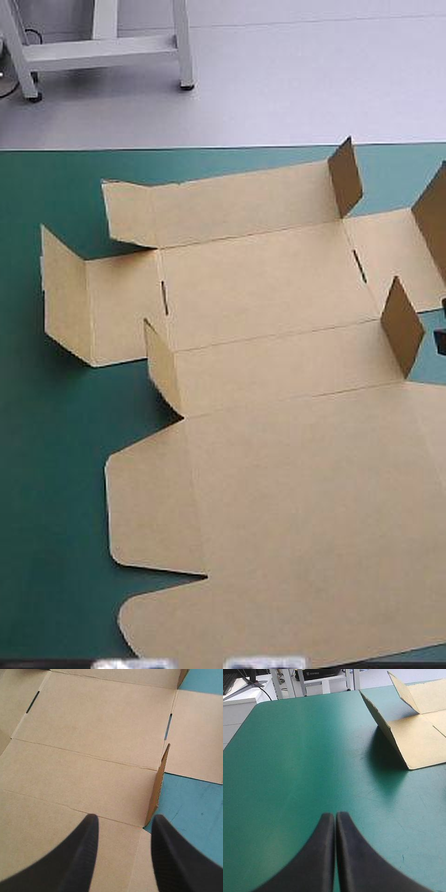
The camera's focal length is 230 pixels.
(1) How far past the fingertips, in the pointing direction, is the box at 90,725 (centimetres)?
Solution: 33.3
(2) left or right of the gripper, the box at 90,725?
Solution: left
